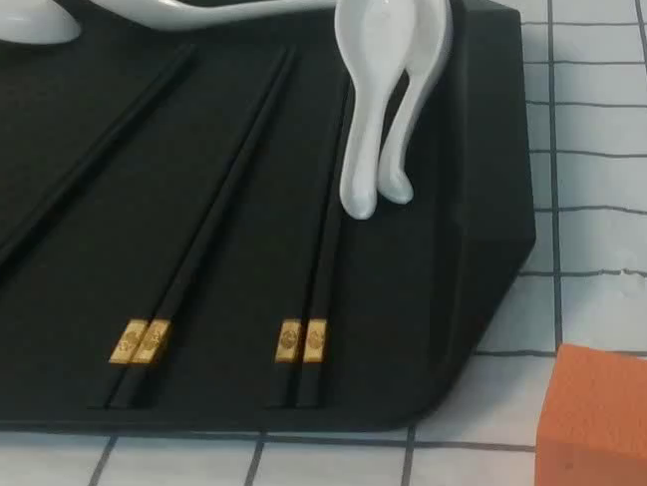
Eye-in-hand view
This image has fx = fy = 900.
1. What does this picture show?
A black tray holds dark chopsticks with gold bands and several white spoons, on a white surface with a dark grid pattern, with part of an orange block to the right.
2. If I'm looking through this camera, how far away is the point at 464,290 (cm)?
Approx. 28.9 cm
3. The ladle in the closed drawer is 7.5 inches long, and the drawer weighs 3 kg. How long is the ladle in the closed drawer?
7.5 inches
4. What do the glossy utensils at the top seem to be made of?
They look like ceramic or a glossy plastic.
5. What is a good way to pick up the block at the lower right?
Grip it gently by opposite sides.
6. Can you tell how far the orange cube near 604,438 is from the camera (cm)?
Approx. 22.5 cm
